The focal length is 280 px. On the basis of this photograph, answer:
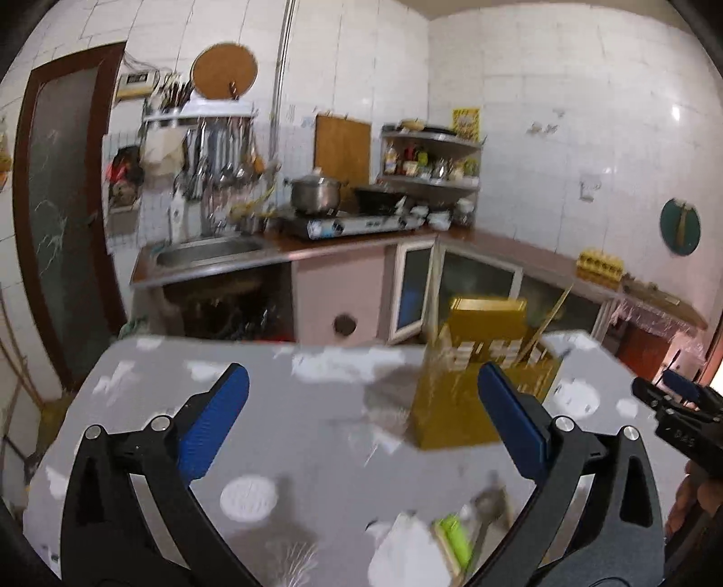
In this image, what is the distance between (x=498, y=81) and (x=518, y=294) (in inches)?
61.72

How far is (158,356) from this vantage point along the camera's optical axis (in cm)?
37.4

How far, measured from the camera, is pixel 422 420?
0.947ft

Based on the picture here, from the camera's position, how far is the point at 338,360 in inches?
16.98

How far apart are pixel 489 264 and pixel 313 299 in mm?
906

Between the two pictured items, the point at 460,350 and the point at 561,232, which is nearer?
the point at 460,350

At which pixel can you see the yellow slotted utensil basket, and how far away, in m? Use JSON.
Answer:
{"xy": [470, 398], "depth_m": 0.255}

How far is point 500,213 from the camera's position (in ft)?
5.772

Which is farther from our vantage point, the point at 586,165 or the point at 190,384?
the point at 586,165

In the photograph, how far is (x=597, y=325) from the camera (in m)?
0.928

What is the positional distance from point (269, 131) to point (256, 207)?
1.419 ft

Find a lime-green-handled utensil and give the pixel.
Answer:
[454, 537]

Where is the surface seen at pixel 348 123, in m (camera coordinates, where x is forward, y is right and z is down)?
(1.562, -0.082, -1.049)

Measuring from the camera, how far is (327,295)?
1.258 metres

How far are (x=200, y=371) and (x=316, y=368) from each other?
0.186m

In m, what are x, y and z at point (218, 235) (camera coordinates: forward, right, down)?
(1.210, -0.687, -0.251)

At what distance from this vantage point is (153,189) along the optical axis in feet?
3.328

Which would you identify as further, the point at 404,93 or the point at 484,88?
the point at 404,93

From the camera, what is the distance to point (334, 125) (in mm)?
1506
